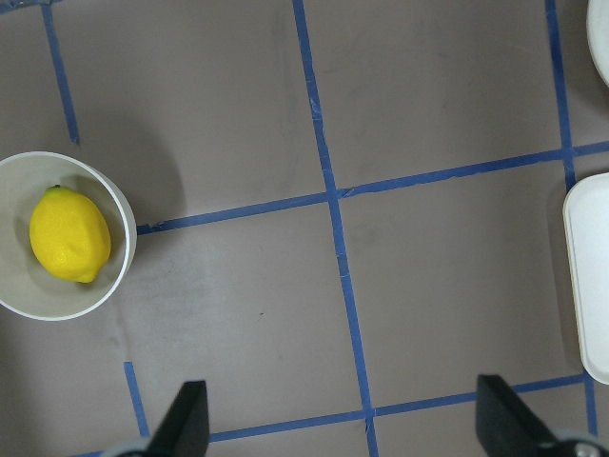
**Should the TCP slide left or right to align with the bowl at (30, 292)?**
left

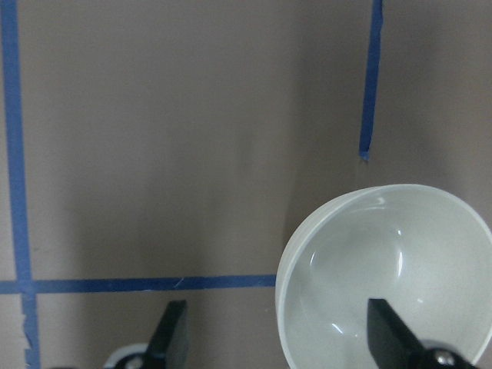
**Should the TCP slide left or right to align with the bowl at (409, 245)?**
right

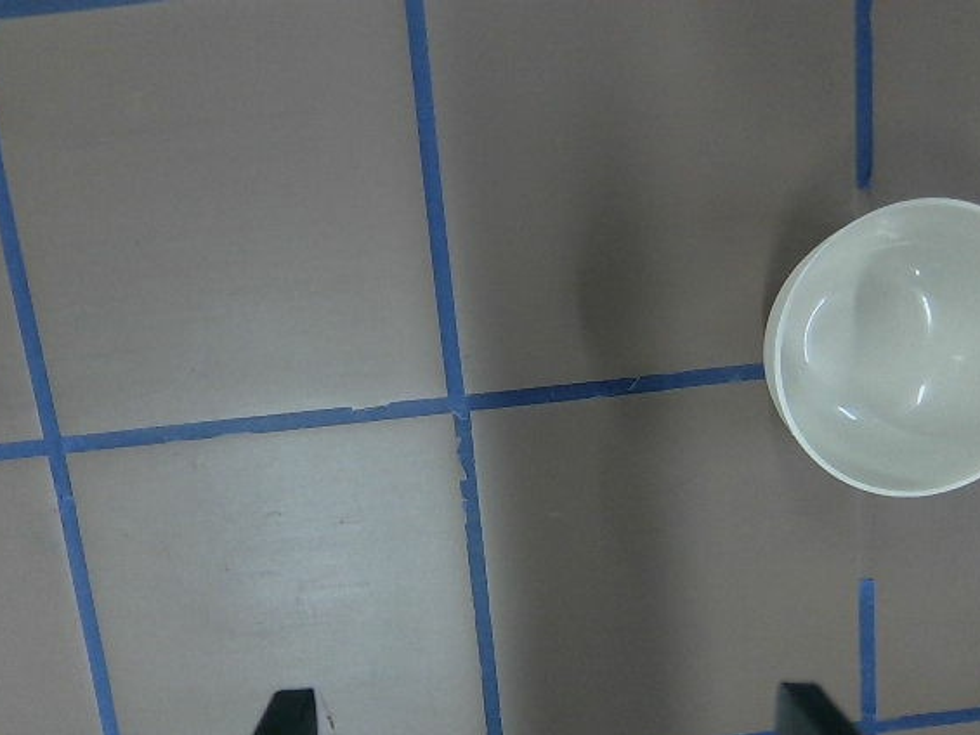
**Should the TCP slide left or right to align with the bowl at (897, 338)?**
right

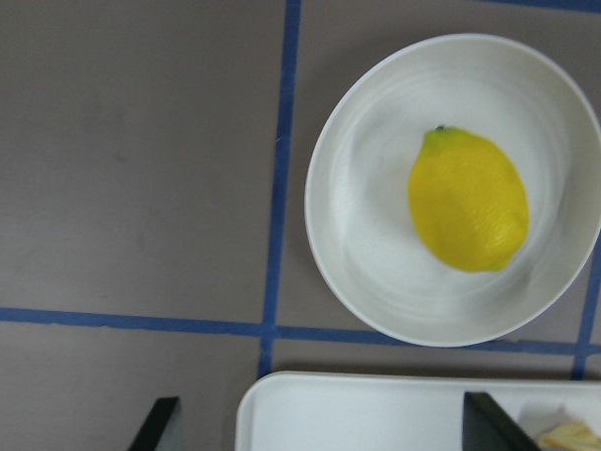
**Should the TCP slide left or right to align with the bowl at (487, 84)?**
right

